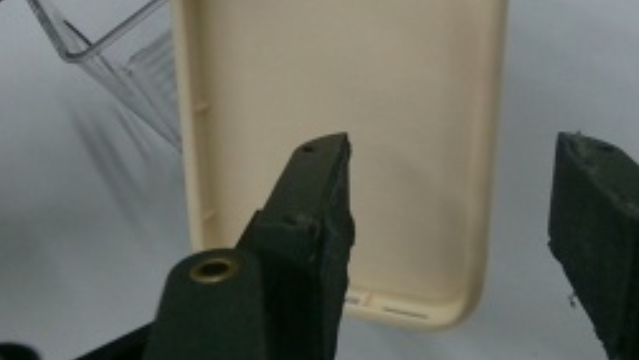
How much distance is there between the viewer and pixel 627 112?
0.196 m

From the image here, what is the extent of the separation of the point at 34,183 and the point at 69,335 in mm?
98

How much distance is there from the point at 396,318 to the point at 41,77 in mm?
302

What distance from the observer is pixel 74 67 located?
0.354 metres

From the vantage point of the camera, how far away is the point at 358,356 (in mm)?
195

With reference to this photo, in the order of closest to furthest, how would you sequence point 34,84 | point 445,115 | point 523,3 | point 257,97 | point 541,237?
point 445,115
point 257,97
point 541,237
point 523,3
point 34,84

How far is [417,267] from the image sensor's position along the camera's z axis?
0.470 ft

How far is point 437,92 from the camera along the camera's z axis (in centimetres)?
12.2

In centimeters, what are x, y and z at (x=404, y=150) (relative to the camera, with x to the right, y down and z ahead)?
(2.1, -0.7, 13.1)

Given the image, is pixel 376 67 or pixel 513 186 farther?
pixel 513 186

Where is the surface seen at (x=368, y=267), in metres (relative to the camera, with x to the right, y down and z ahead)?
(0.014, 0.024, 0.151)

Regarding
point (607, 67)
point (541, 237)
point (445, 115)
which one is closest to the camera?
point (445, 115)

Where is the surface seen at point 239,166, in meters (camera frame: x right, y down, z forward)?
(-0.021, -0.004, 0.156)

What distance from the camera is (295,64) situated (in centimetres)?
13.6

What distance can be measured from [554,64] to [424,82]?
0.126 metres

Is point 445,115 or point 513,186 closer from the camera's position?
point 445,115

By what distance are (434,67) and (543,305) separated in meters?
0.101

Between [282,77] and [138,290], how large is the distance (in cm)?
14.7

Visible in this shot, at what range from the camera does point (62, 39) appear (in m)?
0.231

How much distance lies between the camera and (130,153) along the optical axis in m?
0.295

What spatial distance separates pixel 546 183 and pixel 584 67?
0.057 meters

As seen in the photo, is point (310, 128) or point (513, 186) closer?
point (310, 128)

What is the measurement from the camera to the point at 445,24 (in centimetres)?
11.5
